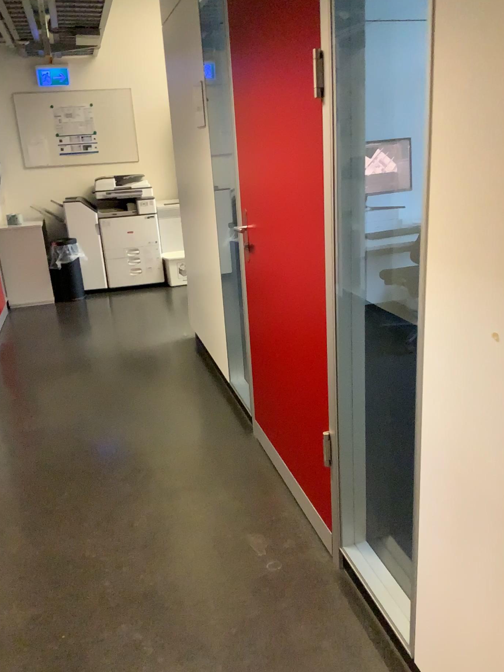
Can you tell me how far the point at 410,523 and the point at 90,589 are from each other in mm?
1103

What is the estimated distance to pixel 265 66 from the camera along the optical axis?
197 cm

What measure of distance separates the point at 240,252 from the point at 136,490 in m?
1.16

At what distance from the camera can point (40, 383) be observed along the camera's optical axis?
3670mm

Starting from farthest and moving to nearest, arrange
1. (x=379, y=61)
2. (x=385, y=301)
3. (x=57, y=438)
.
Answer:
(x=57, y=438)
(x=385, y=301)
(x=379, y=61)

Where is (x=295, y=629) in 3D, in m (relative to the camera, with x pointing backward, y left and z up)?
(-1.74, -0.13, -0.88)

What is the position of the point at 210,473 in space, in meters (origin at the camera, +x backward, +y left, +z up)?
(-2.60, 0.19, -0.62)

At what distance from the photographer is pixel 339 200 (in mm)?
1586

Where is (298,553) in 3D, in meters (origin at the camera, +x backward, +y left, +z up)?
(-2.07, -0.16, -0.77)

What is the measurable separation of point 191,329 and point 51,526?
231cm

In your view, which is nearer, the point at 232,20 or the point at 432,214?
the point at 432,214

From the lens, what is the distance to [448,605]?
4.25 ft

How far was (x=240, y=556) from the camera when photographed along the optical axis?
207cm

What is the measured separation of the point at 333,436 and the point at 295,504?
25.9 inches

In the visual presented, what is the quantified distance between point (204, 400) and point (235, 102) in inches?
65.7

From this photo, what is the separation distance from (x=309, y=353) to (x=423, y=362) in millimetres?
759

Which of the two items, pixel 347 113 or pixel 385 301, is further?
pixel 385 301

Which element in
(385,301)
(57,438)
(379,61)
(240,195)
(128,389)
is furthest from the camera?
(128,389)

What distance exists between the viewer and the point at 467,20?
96 centimetres

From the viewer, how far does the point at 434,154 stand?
1.10 metres

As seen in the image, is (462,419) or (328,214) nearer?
(462,419)

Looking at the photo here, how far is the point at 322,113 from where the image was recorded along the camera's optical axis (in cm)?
157

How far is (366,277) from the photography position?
5.51ft
